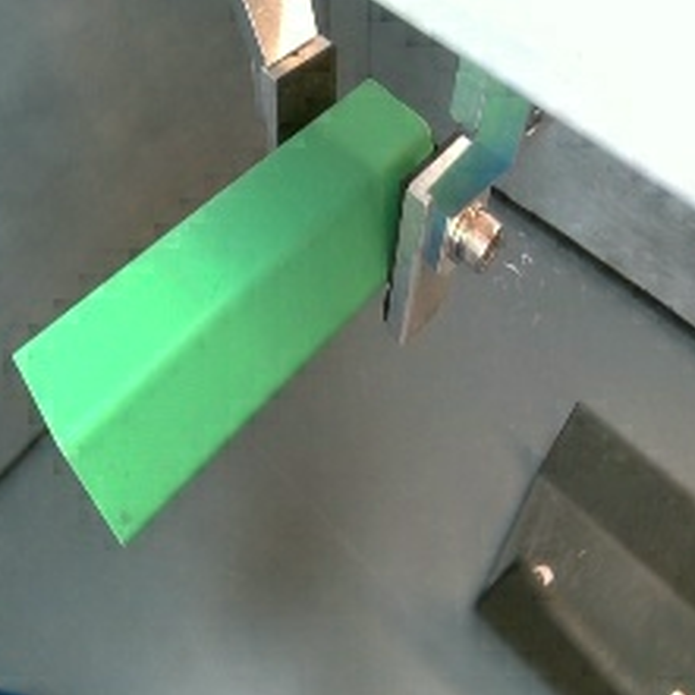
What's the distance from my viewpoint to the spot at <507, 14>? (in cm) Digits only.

6.8

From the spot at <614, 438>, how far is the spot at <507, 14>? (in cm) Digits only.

26.7

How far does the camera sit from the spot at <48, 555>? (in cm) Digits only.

27.3

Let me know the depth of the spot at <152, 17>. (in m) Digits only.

0.326

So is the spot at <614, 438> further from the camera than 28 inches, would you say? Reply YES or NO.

NO

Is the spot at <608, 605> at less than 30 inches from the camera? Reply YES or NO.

YES

